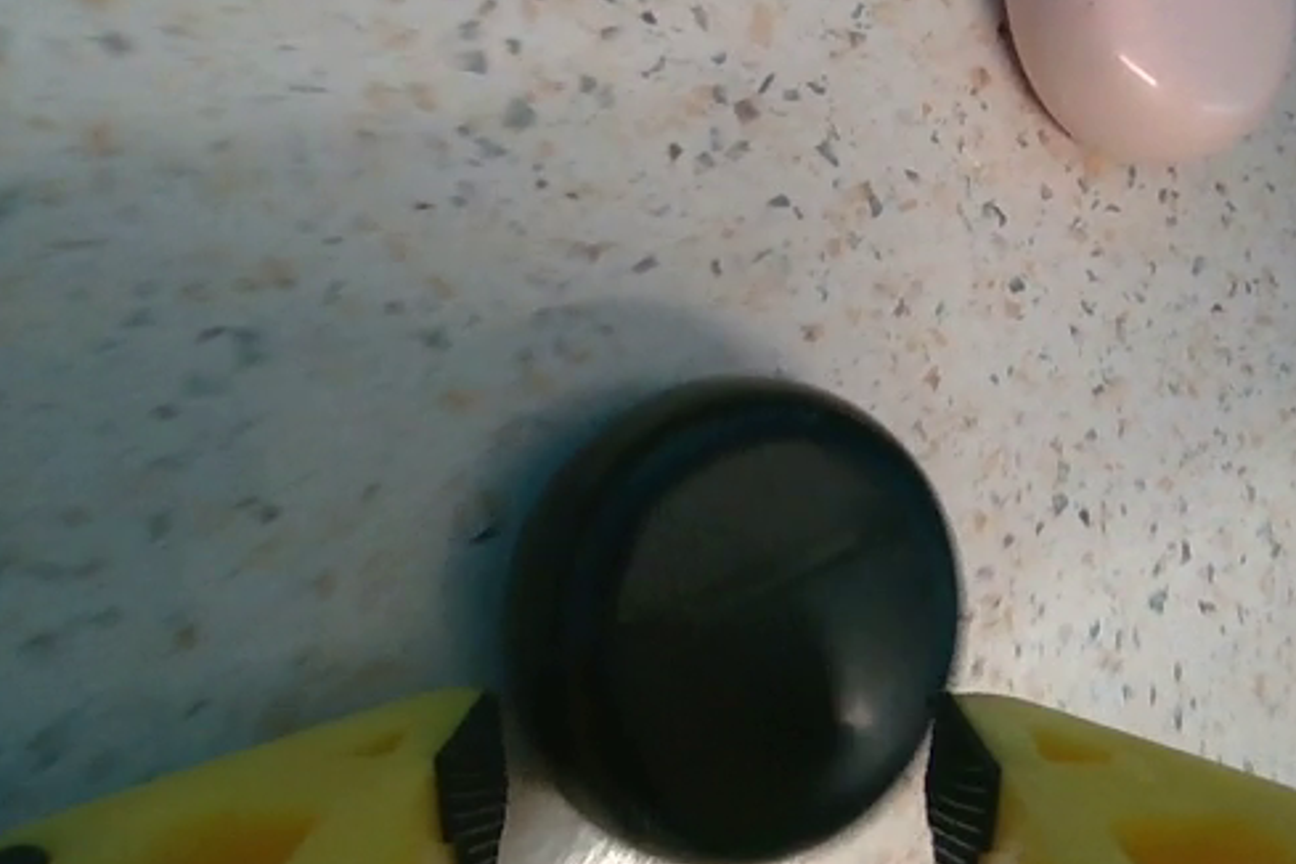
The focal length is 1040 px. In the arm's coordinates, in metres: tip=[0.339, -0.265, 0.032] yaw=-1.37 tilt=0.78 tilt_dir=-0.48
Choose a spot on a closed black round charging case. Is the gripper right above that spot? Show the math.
Closed black round charging case: at (735, 621)
Going straight down, the gripper lands at: (704, 741)
Error right in the image: about 0.003 m
Error up in the image: about 0.011 m
Image right, in the arm's axes = (cos(yaw), sin(yaw)) = (cos(-1.37), sin(-1.37)) = (0.199, -0.980)
Image up, in the arm's axes = (-sin(yaw), cos(yaw)) = (0.980, 0.199)
Move = error right * image right + error up * image up = 0.003 * (0.199, -0.980) + 0.011 * (0.980, 0.199) = (0.011, -0.001) m
Goal = tip + move = (0.339, -0.265) + (0.011, -0.001) = (0.350, -0.266) m
Distance to move = sqrt(0.011^2 + (-0.001)^2) = 0.011 m
Lined up (within 0.02 m)? 0.011 < 0.02, so yes
